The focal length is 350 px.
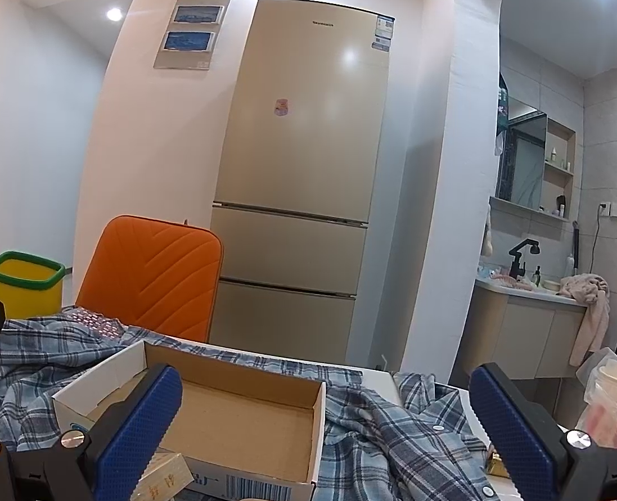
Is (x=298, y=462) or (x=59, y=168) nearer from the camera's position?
(x=298, y=462)

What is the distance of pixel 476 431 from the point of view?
0.36 m

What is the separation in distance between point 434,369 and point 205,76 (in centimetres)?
173.5

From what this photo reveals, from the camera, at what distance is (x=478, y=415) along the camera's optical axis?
0.09 m

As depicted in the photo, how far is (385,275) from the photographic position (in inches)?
66.23

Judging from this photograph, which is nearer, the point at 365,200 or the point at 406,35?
the point at 365,200

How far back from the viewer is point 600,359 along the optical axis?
278mm

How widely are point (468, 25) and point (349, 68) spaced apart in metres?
0.64

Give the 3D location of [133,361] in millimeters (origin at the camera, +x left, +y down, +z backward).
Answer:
(220, 135, -374)

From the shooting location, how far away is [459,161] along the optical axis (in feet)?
3.96

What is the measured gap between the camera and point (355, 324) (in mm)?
1709

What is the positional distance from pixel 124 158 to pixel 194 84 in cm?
52.0

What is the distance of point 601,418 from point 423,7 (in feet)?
6.78

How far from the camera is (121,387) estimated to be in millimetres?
340

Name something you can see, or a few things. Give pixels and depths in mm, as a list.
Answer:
- open cardboard box (237, 420): 338 mm
- plaid shirt (417, 454): 267 mm

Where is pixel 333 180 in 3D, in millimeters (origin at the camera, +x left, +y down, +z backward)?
(-80, -229, -1119)

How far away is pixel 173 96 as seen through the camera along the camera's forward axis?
1.54 meters

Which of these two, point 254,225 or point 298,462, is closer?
point 298,462
